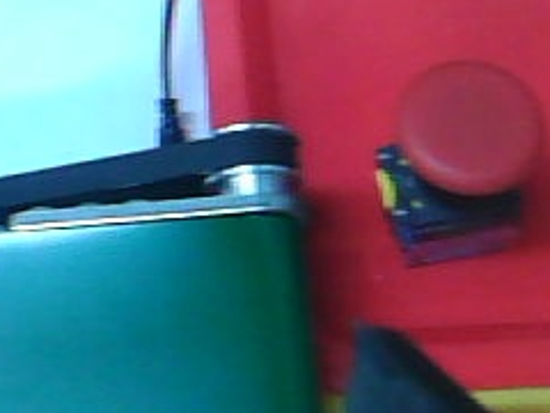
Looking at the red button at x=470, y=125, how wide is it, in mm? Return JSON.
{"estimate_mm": 36}
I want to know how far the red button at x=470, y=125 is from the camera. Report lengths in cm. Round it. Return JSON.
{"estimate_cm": 30}
